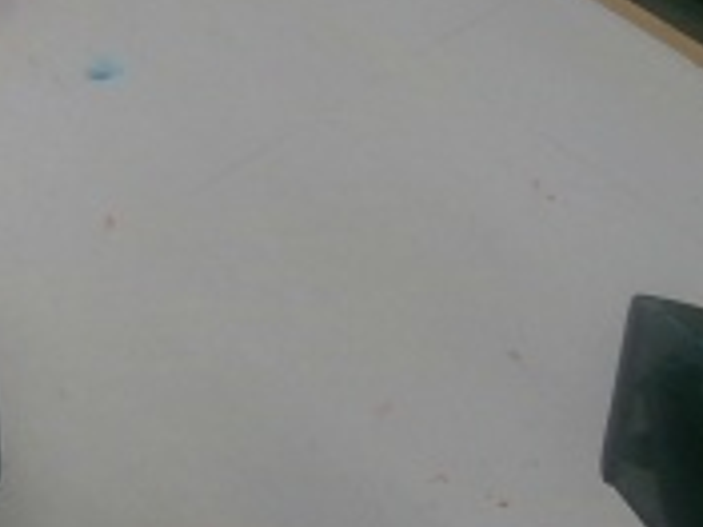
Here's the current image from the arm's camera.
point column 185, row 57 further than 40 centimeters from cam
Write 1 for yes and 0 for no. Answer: 0
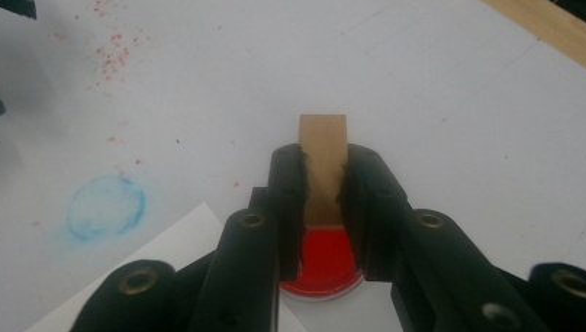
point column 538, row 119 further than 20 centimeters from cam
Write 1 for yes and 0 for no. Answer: 1
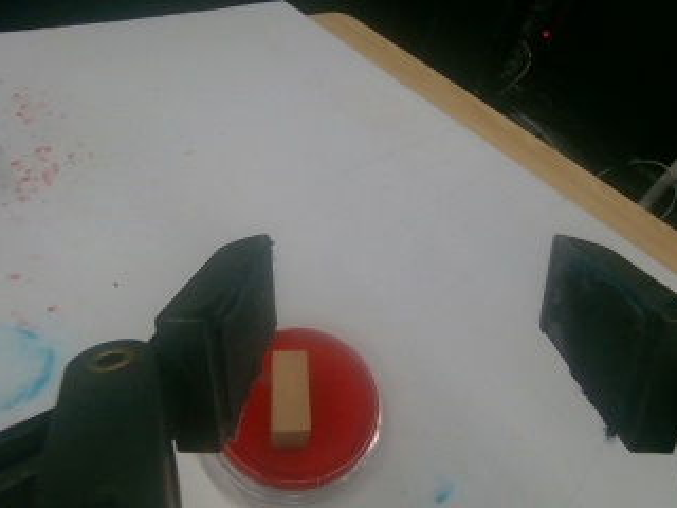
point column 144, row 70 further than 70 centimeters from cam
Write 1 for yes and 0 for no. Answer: 0
